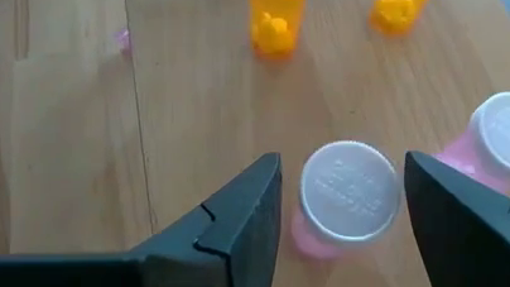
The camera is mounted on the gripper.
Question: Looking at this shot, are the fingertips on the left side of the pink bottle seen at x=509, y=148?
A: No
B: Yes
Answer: B

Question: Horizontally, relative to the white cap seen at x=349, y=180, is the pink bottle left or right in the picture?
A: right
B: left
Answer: A

